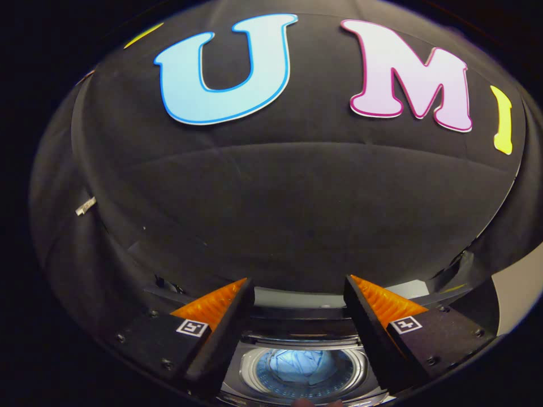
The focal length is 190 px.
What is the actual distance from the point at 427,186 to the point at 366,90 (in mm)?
320

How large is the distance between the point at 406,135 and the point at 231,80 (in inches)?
15.32

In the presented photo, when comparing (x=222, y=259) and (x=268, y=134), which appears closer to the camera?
(x=268, y=134)

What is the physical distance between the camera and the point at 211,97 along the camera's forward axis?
0.308 meters

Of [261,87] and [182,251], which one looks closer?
[261,87]

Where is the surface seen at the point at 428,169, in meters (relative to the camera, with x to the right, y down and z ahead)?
(0.377, -0.104, 0.327)

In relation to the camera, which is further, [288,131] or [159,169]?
[159,169]

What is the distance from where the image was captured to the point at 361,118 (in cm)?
30.0

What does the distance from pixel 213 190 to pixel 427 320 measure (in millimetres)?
476

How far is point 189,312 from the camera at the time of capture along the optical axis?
0.286ft

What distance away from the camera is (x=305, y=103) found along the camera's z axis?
0.301 meters

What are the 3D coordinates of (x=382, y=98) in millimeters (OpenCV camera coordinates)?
(205, -246, 260)

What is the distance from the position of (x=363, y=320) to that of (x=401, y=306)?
0.085ft

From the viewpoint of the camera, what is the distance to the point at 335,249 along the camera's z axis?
1.790 ft

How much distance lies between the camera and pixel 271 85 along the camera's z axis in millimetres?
285

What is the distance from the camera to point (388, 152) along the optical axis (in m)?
0.331

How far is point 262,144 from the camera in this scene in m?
0.367

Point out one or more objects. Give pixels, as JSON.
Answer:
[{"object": "pale strip", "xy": [296, 298]}, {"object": "washing machine", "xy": [301, 333]}, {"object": "small white tag", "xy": [85, 205]}, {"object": "pale panel", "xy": [524, 285]}]
